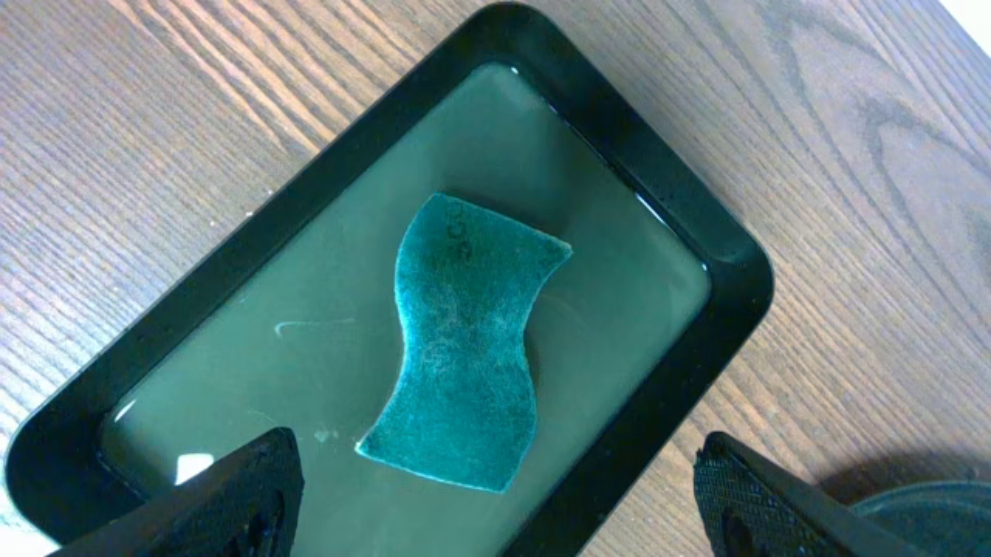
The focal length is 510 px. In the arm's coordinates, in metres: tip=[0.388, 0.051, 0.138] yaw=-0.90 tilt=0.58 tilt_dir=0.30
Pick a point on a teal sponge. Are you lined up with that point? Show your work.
Teal sponge: at (466, 344)
Spot straight below the gripper: (431, 384)
Offset right in the picture ≈ 0.014 m
Offset up in the picture ≈ 0.017 m
Picture right, in the arm's axes = (cos(yaw), sin(yaw)) = (cos(-0.90), sin(-0.90)) = (0.622, -0.783)
Picture up, in the arm's axes = (-sin(yaw), cos(yaw)) = (0.783, 0.622)
Move = offset right * picture right + offset up * picture up = 0.014 * (0.622, -0.783) + 0.017 * (0.783, 0.622) = (0.022, 0.000) m
Goal = tip + move = (0.388, 0.051) + (0.022, 0.000) = (0.410, 0.051) m
Length of the move = sqrt(0.022^2 + 0.000^2) = 0.022 m
Lined up (within 0.02 m)? 0.022 >= 0.02, so no
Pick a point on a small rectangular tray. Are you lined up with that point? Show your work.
Small rectangular tray: at (728, 269)
Spot straight below the gripper: (431, 384)
Offset right in the picture ≈ 0.150 m
Offset up in the picture ≈ 0.052 m
Picture right, in the arm's axes = (cos(yaw), sin(yaw)) = (cos(-0.90), sin(-0.90)) = (0.622, -0.783)
Picture up, in the arm's axes = (-sin(yaw), cos(yaw)) = (0.783, 0.622)
Move = offset right * picture right + offset up * picture up = 0.150 * (0.622, -0.783) + 0.052 * (0.783, 0.622) = (0.134, -0.085) m
Goal = tip + move = (0.388, 0.051) + (0.134, -0.085) = (0.522, -0.034) m
Length of the move = sqrt(0.134^2 + (-0.085)^2) = 0.159 m
Lined up (within 0.02 m)? 0.159 >= 0.02, so no
